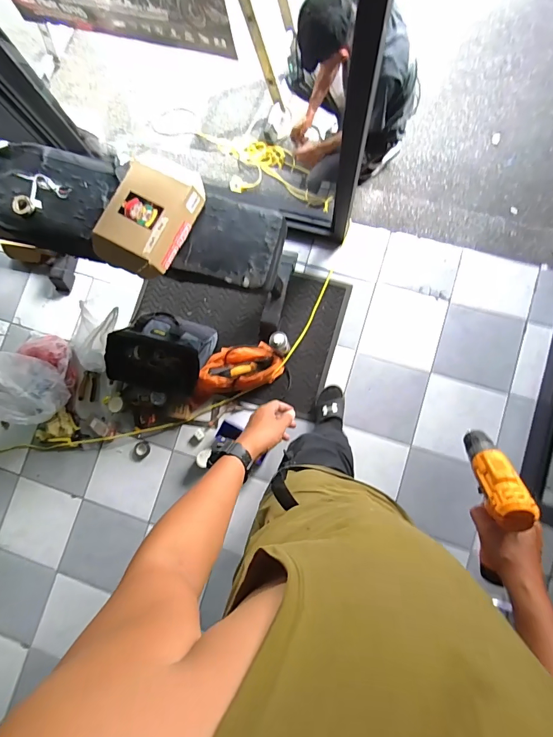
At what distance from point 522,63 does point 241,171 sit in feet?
5.41

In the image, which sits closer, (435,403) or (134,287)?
(435,403)

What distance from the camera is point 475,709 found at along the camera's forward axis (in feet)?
0.69

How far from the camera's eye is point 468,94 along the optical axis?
1.99 metres

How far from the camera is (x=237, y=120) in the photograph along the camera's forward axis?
2.05 metres

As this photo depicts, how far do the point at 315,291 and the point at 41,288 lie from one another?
1.23m

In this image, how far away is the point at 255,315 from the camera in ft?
5.17

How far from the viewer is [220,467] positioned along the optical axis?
1.749 ft

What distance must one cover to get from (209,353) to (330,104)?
1274 millimetres

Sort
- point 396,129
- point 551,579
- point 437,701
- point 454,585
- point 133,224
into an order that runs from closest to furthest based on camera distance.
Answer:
point 437,701
point 454,585
point 133,224
point 551,579
point 396,129

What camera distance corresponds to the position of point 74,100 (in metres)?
2.10

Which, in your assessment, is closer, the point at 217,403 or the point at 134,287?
the point at 217,403

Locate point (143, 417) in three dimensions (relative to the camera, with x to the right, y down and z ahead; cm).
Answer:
(-54.2, 20.1, 150.8)

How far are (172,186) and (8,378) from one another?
96.1 centimetres

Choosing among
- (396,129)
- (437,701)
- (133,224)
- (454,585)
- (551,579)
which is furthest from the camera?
(396,129)

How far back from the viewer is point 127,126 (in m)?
2.02

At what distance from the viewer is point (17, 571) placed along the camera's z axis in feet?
4.92

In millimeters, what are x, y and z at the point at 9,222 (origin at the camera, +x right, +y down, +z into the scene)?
(-901, -493, 1252)

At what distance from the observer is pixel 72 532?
1513 mm

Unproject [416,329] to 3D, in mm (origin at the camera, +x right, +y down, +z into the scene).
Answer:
(566, -157, 1500)

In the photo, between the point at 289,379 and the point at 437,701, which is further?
the point at 289,379

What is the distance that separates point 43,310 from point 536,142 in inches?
99.37

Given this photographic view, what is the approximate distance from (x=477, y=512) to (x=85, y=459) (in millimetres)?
1471
